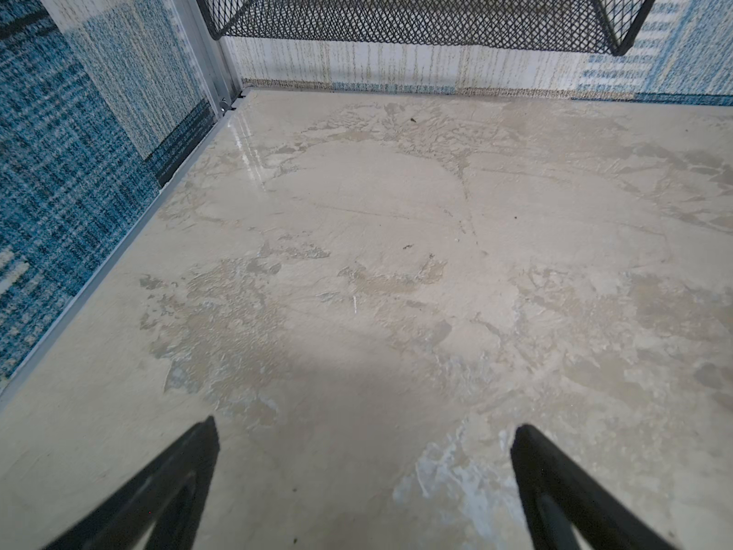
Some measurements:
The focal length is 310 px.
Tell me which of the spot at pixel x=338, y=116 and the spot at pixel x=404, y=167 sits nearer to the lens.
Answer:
The spot at pixel x=404, y=167
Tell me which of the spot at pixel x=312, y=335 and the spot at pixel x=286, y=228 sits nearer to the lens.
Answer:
The spot at pixel x=312, y=335
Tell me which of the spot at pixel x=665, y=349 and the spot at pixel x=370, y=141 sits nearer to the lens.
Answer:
The spot at pixel x=665, y=349
